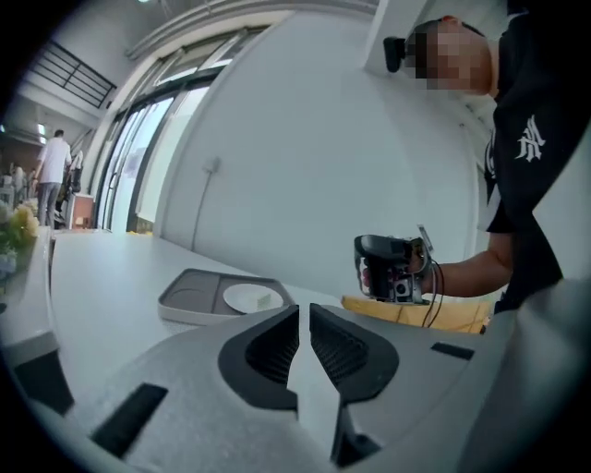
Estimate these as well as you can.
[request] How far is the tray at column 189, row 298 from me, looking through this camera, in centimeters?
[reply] Approximately 25.1 cm.
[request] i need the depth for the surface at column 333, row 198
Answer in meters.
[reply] Approximately 0.719 m.
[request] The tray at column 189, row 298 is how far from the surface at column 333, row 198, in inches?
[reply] Approximately 28.6 in.
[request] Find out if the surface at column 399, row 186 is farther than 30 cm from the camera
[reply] Yes.
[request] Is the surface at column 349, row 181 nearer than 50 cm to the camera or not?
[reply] No.
